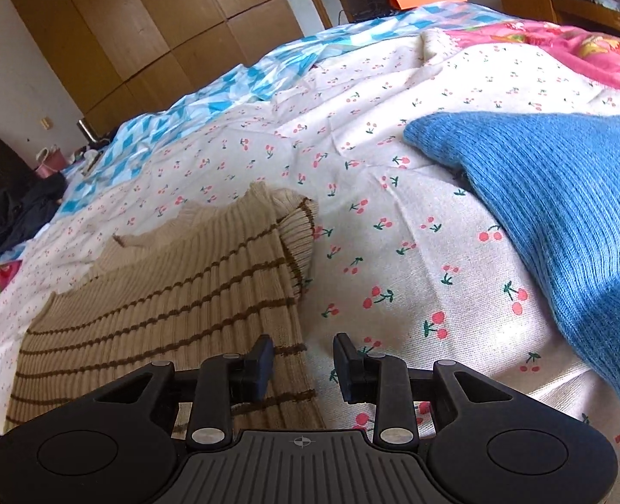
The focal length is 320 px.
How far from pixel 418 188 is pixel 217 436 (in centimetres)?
18.4

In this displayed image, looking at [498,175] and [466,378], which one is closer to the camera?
[466,378]

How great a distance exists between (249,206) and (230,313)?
0.100m

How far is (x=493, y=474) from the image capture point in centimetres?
4.0

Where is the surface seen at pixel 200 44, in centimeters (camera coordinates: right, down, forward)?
(-71.5, -138.6, 172.7)

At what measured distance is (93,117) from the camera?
1.852 meters

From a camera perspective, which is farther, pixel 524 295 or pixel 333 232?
pixel 333 232

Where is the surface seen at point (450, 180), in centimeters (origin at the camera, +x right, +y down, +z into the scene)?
(9.7, -5.0, 20.5)

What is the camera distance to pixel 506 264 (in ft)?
0.478

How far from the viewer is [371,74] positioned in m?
0.446

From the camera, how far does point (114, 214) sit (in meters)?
0.447

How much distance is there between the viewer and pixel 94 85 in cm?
169.3

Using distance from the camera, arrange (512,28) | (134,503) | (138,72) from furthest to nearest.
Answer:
(138,72) → (512,28) → (134,503)

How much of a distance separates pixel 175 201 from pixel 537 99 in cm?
42.2

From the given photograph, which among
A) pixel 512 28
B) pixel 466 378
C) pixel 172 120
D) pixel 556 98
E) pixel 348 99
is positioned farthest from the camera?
pixel 172 120

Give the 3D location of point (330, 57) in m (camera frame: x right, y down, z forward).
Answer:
(0.039, -0.353, 0.508)

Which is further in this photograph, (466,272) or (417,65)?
(417,65)

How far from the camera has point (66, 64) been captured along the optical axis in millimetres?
1510

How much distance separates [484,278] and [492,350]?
1.48 inches

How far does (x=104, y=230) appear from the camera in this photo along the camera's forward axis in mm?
427

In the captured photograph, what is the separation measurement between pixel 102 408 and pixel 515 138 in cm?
21.1

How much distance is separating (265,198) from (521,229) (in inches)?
7.20

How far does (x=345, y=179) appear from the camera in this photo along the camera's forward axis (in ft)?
0.803
